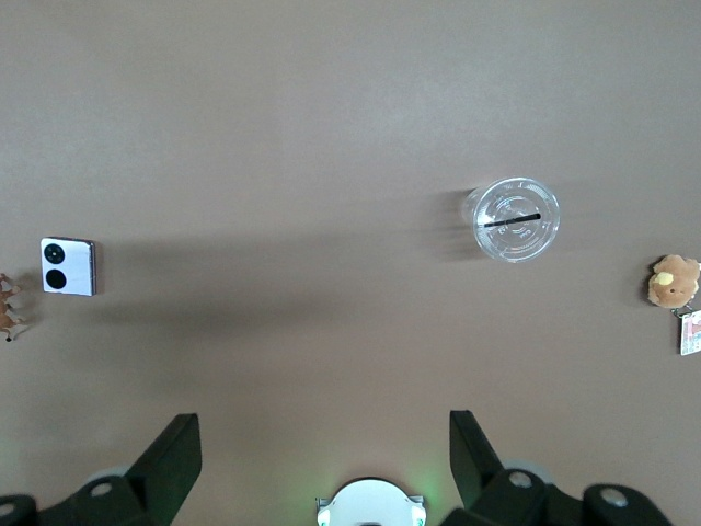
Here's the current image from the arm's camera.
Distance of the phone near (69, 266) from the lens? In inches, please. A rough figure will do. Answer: 25in.
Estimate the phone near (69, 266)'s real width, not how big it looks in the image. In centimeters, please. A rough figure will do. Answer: 8cm.
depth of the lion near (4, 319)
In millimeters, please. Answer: 649mm.
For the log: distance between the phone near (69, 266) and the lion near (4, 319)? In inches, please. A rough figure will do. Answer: 5in.
